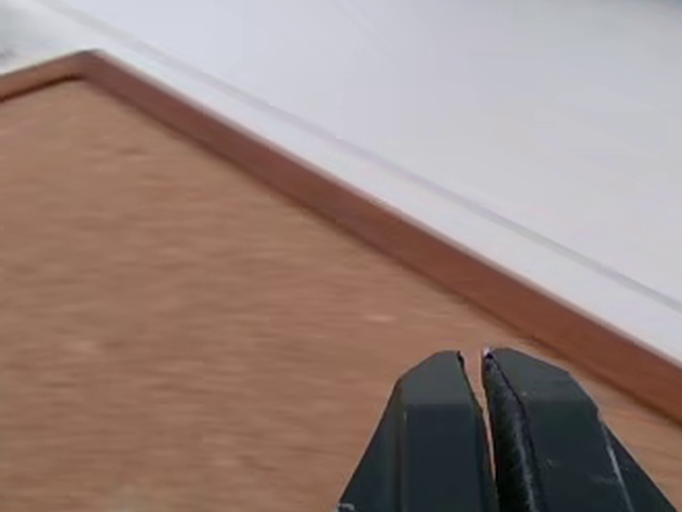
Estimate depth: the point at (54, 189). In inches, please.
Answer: 10.7 inches
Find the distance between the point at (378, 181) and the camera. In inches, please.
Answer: 11.9 inches
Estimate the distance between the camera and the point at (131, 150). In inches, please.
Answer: 11.6 inches
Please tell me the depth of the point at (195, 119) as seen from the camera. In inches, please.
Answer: 12.2 inches
